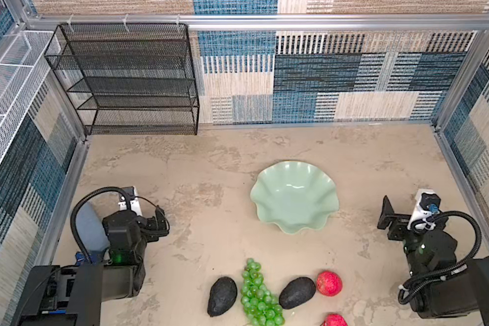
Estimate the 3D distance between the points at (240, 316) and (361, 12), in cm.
81.5
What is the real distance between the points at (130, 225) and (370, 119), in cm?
88.2
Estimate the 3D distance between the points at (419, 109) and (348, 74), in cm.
29.5
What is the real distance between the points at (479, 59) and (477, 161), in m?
0.290
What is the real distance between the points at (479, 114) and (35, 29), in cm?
122.7
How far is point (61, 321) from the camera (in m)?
0.464
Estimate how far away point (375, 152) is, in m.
1.169
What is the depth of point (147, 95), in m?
1.170
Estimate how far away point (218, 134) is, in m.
1.219
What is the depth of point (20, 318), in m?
0.463
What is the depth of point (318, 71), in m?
1.121
